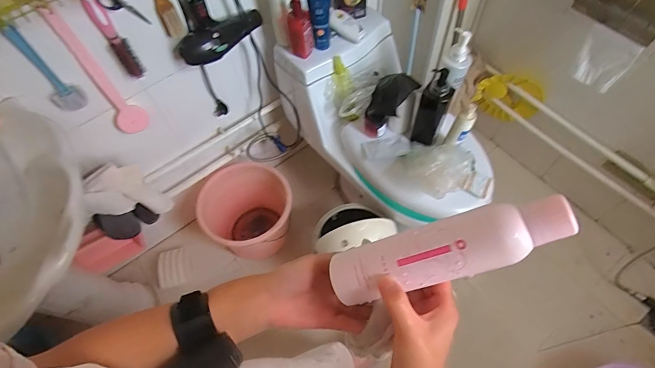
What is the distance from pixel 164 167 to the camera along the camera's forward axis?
1196 millimetres

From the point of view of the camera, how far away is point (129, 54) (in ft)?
2.742

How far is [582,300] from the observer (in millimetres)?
1376

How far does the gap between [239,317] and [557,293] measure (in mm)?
1467

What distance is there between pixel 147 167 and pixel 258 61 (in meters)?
0.469

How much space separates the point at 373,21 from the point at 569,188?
1.018 m

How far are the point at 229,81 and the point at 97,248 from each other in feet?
2.168

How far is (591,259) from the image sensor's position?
141.0 cm

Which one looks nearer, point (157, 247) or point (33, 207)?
point (33, 207)

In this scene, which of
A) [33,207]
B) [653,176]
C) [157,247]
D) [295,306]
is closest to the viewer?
[295,306]

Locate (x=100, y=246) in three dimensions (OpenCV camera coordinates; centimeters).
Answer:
(-70.8, 19.4, 117.5)

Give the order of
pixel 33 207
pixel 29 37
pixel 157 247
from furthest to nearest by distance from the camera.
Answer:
pixel 157 247
pixel 33 207
pixel 29 37

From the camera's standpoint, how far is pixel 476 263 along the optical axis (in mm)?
308

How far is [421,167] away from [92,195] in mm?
796

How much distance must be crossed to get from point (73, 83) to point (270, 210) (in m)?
0.832

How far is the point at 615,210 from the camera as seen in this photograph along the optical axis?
135.5cm

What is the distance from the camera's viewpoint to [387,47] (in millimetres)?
1172

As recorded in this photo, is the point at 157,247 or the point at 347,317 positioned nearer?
the point at 347,317

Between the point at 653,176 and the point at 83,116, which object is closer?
the point at 83,116

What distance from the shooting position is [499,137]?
1671 millimetres

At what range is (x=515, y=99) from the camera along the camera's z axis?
4.847 feet

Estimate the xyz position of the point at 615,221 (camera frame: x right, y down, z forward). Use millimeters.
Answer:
(1048, 134, 1369)

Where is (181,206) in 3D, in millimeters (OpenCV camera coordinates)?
(-520, 79, 1340)
